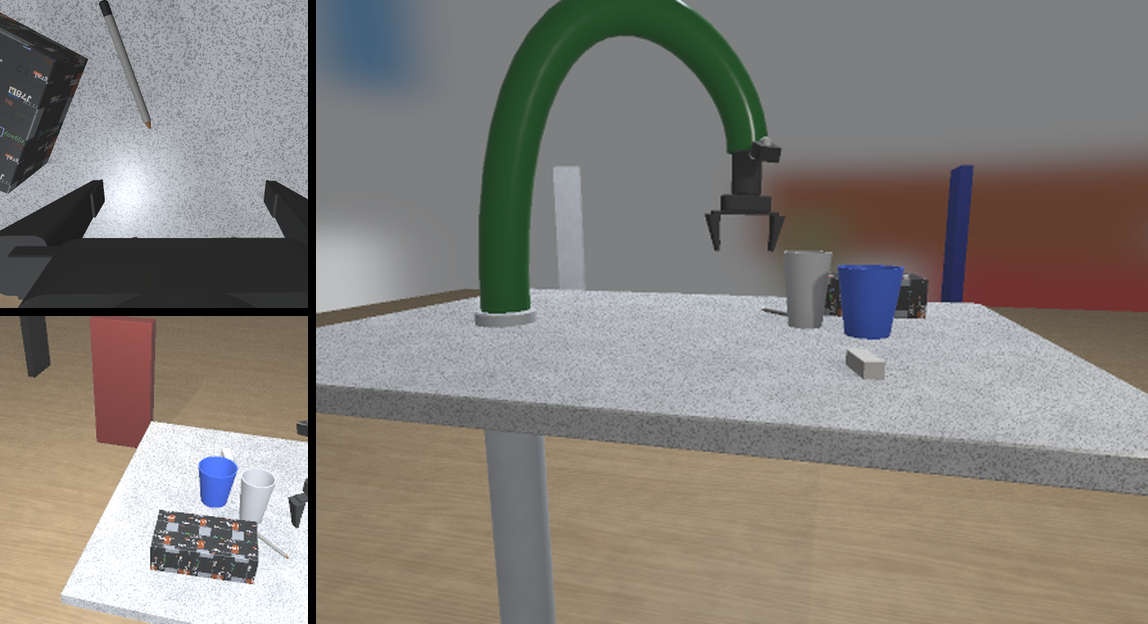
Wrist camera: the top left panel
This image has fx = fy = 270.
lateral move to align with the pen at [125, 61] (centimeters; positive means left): 5.1
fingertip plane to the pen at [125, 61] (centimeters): 10.0
